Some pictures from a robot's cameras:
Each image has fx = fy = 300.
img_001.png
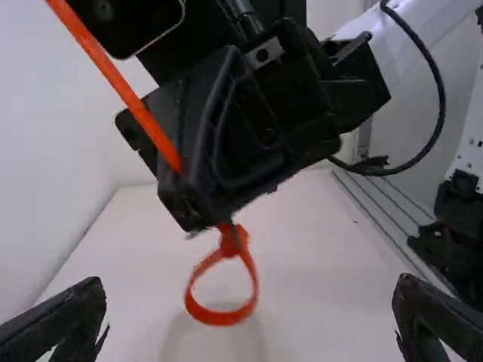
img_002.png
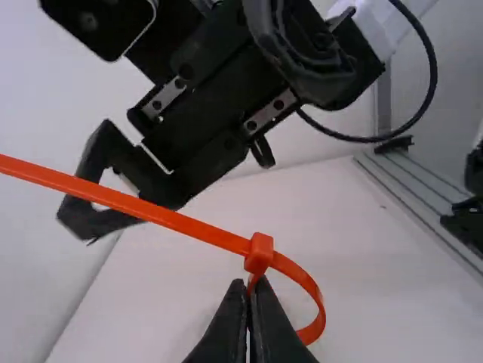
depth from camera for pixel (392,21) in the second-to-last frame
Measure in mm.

235 mm or so.

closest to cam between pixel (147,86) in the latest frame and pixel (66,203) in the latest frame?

It's pixel (66,203) in the latest frame.

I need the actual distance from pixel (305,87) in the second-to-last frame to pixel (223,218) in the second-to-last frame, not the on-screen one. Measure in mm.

The distance is about 92 mm.

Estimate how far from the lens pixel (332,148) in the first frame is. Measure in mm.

Somewhere near 141 mm.

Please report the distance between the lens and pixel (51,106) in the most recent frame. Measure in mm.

I'd estimate 632 mm.

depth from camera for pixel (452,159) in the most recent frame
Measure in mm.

Roughly 883 mm from the viewpoint.

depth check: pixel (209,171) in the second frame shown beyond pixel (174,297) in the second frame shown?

no

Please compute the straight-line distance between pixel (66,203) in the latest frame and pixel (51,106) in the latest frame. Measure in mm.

That's roughly 649 mm.

